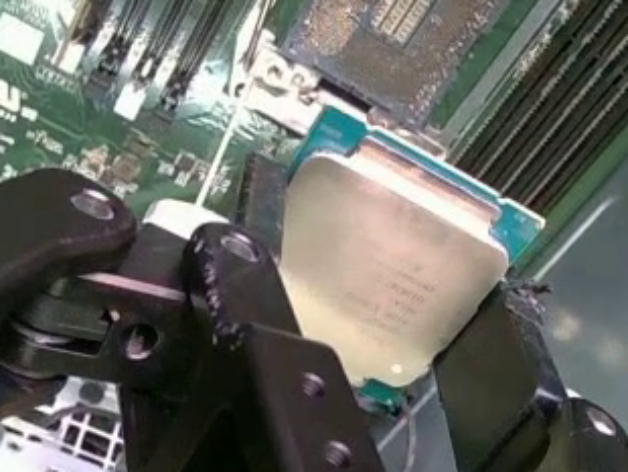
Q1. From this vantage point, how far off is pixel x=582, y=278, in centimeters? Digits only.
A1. 26.1

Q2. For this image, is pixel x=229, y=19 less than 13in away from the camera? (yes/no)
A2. yes

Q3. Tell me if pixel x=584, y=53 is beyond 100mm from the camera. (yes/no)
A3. yes

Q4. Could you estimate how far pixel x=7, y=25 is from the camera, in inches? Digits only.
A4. 9.7

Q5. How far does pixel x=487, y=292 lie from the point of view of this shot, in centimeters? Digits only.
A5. 14.8

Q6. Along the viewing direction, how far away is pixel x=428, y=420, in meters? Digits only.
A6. 0.306

